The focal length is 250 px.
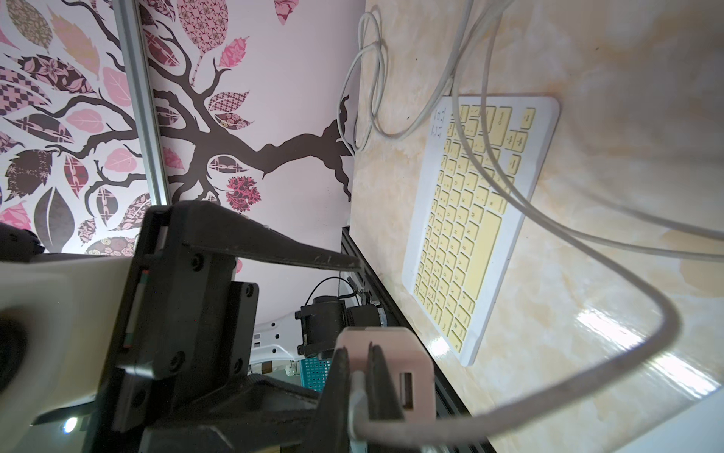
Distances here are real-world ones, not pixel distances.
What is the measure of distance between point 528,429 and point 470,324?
83mm

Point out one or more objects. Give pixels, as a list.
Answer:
- white cable (392, 430)

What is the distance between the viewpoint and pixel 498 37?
0.736ft

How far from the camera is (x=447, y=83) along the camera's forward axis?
11.30 inches

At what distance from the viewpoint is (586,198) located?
0.170m

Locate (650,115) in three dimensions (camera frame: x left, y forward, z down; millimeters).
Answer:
(-155, 140, -56)

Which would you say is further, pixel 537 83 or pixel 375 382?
pixel 537 83

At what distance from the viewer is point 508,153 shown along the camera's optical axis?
21.9 cm

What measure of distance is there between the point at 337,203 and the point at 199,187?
34.0 centimetres

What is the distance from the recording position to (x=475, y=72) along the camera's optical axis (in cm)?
25.0

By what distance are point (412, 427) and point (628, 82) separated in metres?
0.204

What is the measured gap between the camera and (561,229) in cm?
18.5

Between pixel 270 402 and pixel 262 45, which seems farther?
pixel 262 45

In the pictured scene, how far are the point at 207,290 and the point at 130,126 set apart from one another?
587 mm

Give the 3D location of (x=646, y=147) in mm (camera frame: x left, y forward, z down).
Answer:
(-155, 143, -40)

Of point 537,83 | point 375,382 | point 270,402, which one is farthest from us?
point 537,83

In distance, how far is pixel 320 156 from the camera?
2.145 feet

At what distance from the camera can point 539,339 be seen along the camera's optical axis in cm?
20.4
